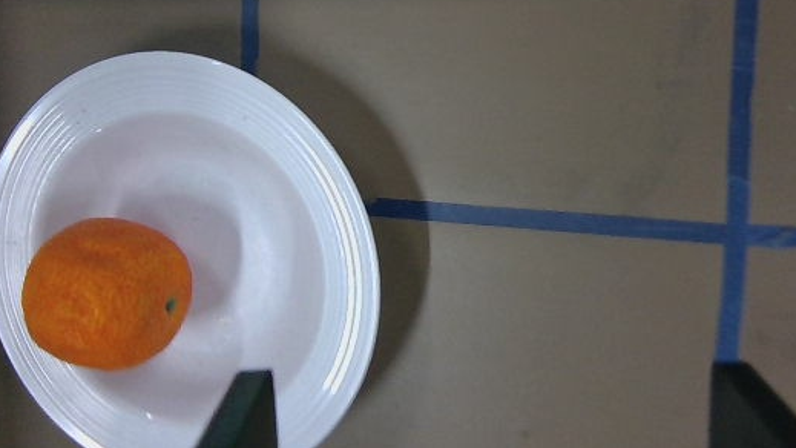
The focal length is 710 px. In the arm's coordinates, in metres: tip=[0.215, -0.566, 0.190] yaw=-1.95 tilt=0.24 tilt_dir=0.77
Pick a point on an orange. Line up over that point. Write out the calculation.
Orange: at (106, 284)
Where the gripper would land: (547, 234)
Offset right in the image ≈ -0.200 m
Offset up in the image ≈ -0.016 m
Image right, in the arm's axes = (cos(yaw), sin(yaw)) = (cos(-1.95), sin(-1.95)) = (-0.370, -0.929)
Image up, in the arm's axes = (-sin(yaw), cos(yaw)) = (0.929, -0.370)
Move = offset right * image right + offset up * image up = -0.200 * (-0.370, -0.929) + (-0.016) * (0.929, -0.370) = (0.059, 0.192) m
New position = tip + move = (0.215, -0.566) + (0.059, 0.192) = (0.274, -0.374) m
Distance to move = sqrt(0.059^2 + 0.192^2) = 0.201 m
Lined up already (within 0.02 m)? 0.201 >= 0.02, so no
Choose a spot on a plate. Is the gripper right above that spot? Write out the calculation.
Plate: at (178, 143)
Where the gripper would land: (547, 234)
Offset right in the image ≈ -0.186 m
Offset up in the image ≈ 0.049 m
Image right, in the arm's axes = (cos(yaw), sin(yaw)) = (cos(-1.95), sin(-1.95)) = (-0.370, -0.929)
Image up, in the arm's axes = (-sin(yaw), cos(yaw)) = (0.929, -0.370)
Move = offset right * image right + offset up * image up = -0.186 * (-0.370, -0.929) + 0.049 * (0.929, -0.370) = (0.114, 0.155) m
New position = tip + move = (0.215, -0.566) + (0.114, 0.155) = (0.329, -0.411) m
Distance to move = sqrt(0.114^2 + 0.155^2) = 0.192 m
Lined up (within 0.02 m)? 0.192 >= 0.02, so no
